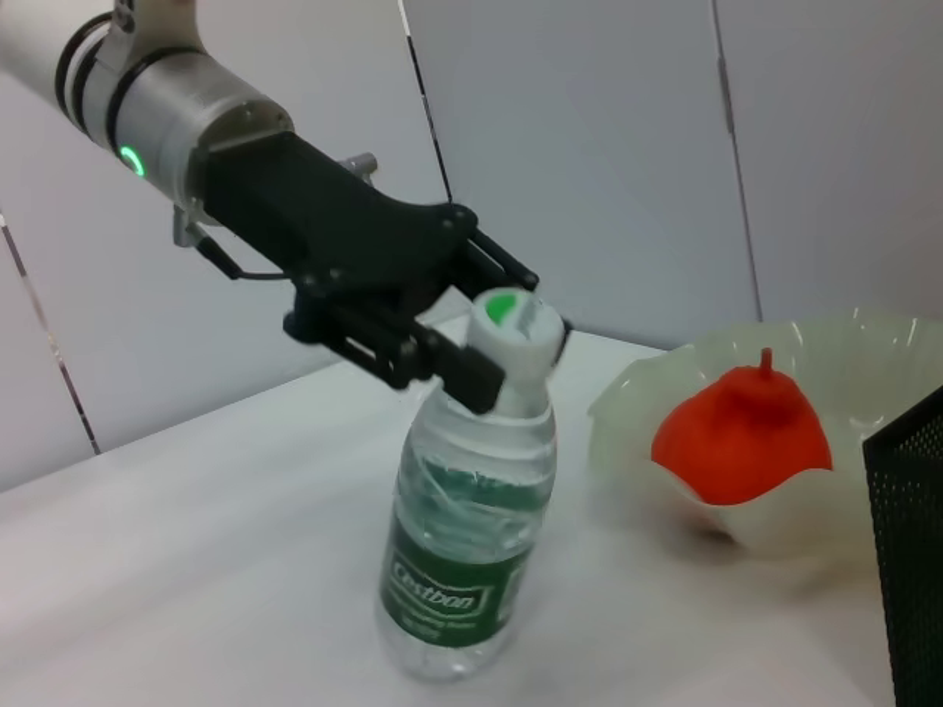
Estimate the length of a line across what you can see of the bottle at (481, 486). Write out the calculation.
Real size: about 5.7 cm
Edge pixels: (399, 470), (548, 500)
Size in the image = sqrt((548 - 399)^2 + (500 - 470)^2) = 152 px
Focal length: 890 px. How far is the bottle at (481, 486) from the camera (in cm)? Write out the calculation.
Depth = focal length * real size / size in the image = 890 * 5.7 / 152 = 33.4 cm
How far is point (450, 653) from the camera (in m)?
0.365
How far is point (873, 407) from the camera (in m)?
0.507
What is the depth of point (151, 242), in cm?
79.8
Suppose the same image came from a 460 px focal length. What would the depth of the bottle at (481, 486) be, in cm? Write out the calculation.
Depth = focal length * real size / size in the image = 460 * 5.7 / 152 = 17.2 cm
